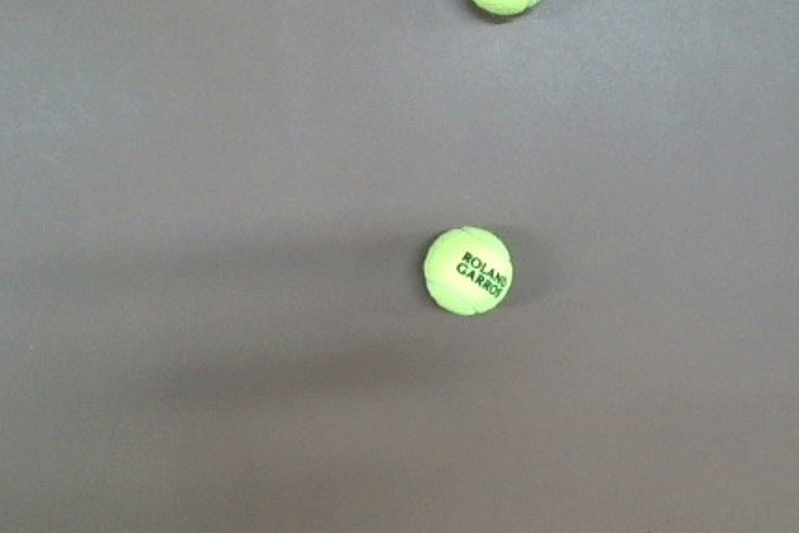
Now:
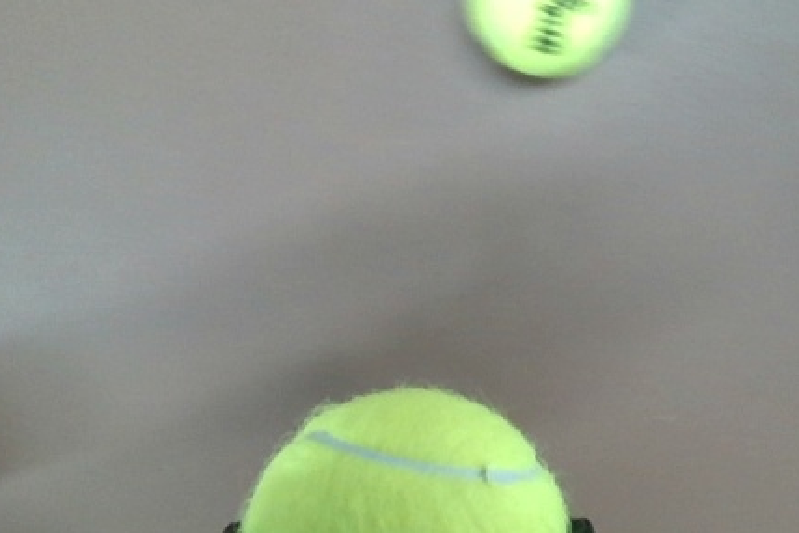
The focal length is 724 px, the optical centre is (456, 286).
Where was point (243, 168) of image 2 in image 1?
[273, 10]
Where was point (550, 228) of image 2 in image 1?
[466, 115]
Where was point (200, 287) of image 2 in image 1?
[215, 84]
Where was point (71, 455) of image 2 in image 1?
[76, 180]
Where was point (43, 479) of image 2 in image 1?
[47, 193]
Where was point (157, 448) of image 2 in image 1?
[144, 192]
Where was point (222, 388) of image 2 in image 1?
[208, 161]
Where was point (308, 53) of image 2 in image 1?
out of view
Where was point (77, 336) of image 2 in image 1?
[111, 92]
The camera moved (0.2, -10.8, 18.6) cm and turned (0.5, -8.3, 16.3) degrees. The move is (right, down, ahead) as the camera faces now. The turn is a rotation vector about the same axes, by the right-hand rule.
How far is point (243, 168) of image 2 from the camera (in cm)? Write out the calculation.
In image 1: (273, 10)
Lens distortion: small
Corrected for the turn = (273, 10) rotated by (-0.5, 8.3, -16.3) degrees = (314, 72)
Shift in y = 72 - 168 = -96 px
Pixels from centre = 72 - 286 = -214 px
Depth = (focal length * move down - pixels from centre * move ahead) / shift = (724 * (-10.8) - (-214) * 18.6) / (-96) = (-7819.2 - (-3980.4)) / (-96) = -3838.8 / (-96) = 40.0 cm
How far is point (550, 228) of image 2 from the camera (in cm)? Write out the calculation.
In image 1: (466, 115)
Lens distortion: small
Corrected for the turn = (466, 115) rotated by (-0.5, 8.3, -16.3) degrees = (522, 110)
Shift in y = 110 - 228 = -118 px
Pixels from centre = 110 - 286 = -176 px
Depth = (focal length * move down - pixels from centre * move ahead) / shift = (724 * (-10.8) - (-176) * 18.6) / (-118) = (-7819.2 - (-3273.6)) / (-118) = -4545.6 / (-118) = 38.5 cm
